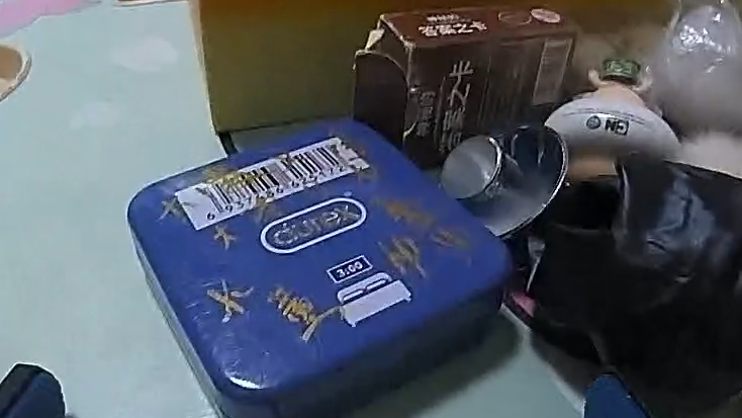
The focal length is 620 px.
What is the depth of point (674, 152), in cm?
13.6
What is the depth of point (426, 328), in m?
0.108
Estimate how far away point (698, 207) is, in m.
0.099
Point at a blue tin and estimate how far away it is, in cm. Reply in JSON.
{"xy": [314, 265], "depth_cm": 11.5}
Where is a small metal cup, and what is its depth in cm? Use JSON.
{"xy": [499, 172], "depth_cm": 13.5}
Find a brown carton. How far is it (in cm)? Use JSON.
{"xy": [464, 75], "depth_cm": 15.4}
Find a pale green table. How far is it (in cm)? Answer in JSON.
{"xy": [19, 247], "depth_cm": 14.8}
